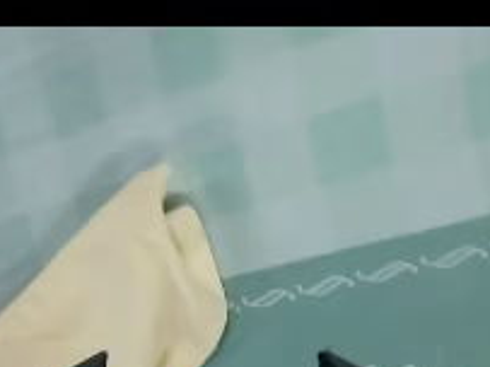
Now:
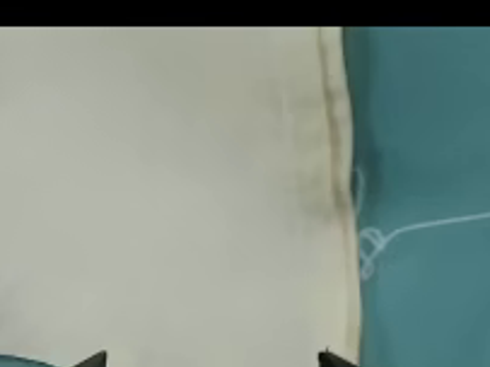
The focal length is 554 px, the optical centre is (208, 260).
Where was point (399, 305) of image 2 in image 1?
out of view
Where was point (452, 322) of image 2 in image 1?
out of view
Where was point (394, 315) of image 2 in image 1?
out of view
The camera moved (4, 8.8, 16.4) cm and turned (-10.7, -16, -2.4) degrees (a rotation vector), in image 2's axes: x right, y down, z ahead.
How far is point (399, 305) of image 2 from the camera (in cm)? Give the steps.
In image 1: out of view, so can't triangulate
Depth: about 21.9 cm
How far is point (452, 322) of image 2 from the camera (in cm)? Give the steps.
In image 1: out of view, so can't triangulate
Depth: about 20.9 cm
